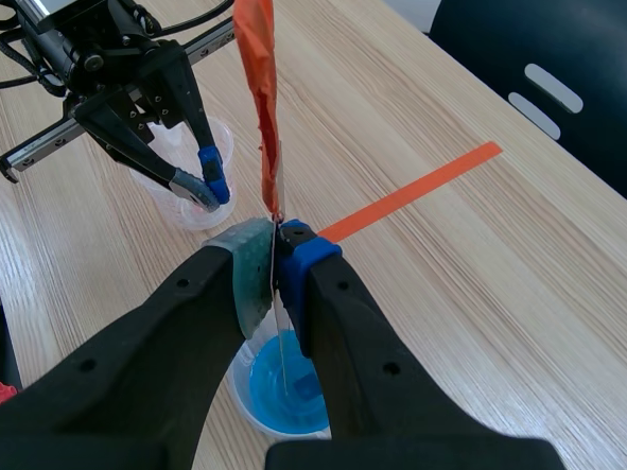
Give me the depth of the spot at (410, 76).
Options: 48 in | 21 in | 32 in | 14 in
21 in

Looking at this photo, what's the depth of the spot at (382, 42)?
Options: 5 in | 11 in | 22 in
22 in

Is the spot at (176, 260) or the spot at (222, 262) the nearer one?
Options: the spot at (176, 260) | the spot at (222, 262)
the spot at (222, 262)

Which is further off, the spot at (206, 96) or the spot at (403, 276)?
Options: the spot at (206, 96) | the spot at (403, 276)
the spot at (206, 96)

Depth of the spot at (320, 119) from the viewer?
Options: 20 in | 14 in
20 in

